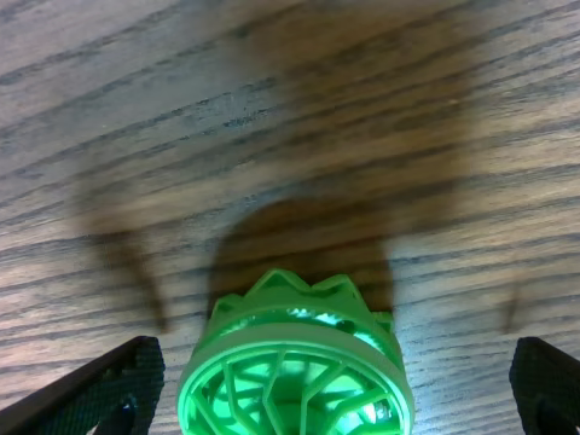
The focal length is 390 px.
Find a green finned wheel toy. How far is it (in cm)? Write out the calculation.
Pixel: (295, 367)
Edge pixels: (193, 352), (400, 352)
Apparent size = 400 − 193 = 207 px
Real size ≈ 4.4 cm
Depth = focal length × real size / apparent size = 390 × 4.4 / 207 = 8.3 cm
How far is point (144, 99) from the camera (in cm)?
7.7
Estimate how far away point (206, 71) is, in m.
0.075
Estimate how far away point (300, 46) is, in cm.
7.3
